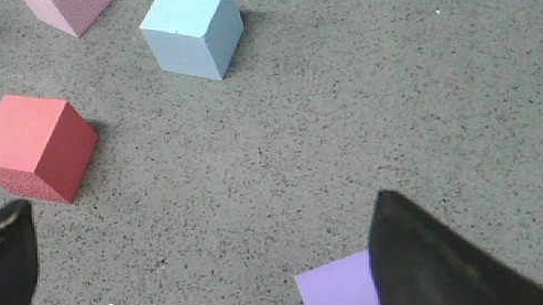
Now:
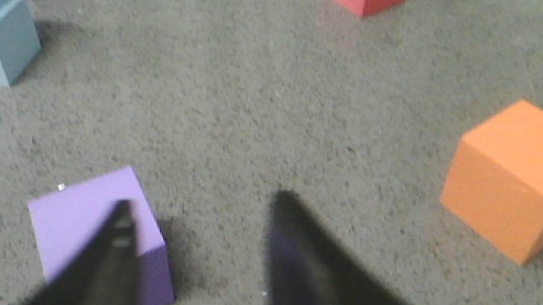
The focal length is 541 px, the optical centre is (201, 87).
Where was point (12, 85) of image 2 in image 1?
[225, 78]
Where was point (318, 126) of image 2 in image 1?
out of view
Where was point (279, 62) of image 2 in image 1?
[534, 43]
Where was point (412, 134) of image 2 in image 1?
out of view
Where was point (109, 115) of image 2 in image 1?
[333, 119]
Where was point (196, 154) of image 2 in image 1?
[443, 177]
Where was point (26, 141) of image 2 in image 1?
[253, 151]
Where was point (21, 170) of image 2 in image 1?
[254, 186]
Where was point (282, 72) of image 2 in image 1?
[540, 58]
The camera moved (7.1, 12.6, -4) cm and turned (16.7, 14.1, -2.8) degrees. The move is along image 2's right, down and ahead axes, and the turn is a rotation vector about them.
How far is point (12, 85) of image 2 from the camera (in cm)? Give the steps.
Match in image 1: (225, 78)
Lens distortion: small
Without the rotation = (225, 78) rotated by (-16.7, -14.1, 2.8) degrees = (84, 240)
Disparity in y = 240 - 85 = 155 px
Pixels from centre = 240 - 87 = 153 px
Depth = (focal length * move down - pixels from centre * move ahead) / disparity = (541 * 12.6 - 153 * (-4)) / 155 = (6816.6 - (-612)) / 155 = 7428.6 / 155 = 47.9 cm
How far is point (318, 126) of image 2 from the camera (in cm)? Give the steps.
Match in image 1: out of view, so can't triangulate
Depth: about 42.6 cm
